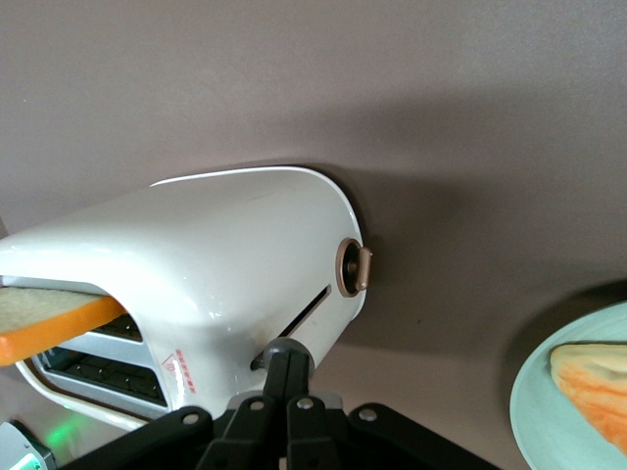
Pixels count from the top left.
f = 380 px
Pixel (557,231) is 0.00 m above the table.
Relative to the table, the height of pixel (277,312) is 0.12 m.
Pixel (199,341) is 0.16 m above the table.
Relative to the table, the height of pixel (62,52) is 0.00 m.
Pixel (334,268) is 0.06 m above the table.
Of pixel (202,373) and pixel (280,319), pixel (202,373) is higher.
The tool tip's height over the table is 0.15 m.
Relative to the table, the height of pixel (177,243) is 0.14 m.
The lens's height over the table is 0.25 m.
